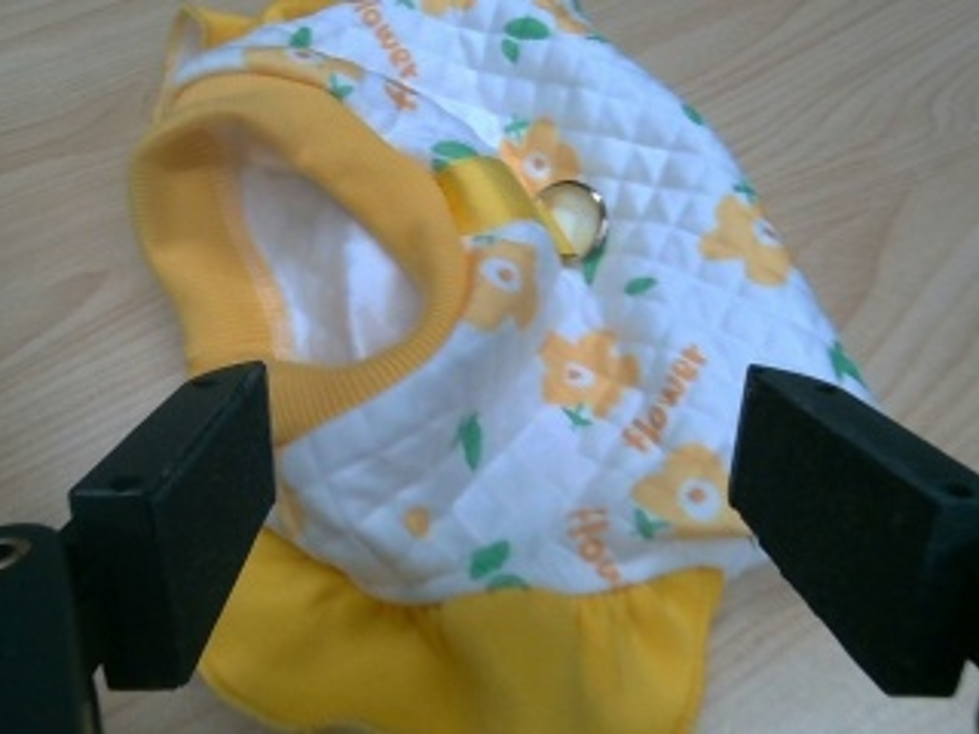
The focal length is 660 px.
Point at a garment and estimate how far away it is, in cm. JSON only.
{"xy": [506, 542], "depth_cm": 14.0}
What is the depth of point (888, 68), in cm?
24.9
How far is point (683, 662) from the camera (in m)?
0.138
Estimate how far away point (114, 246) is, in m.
0.194
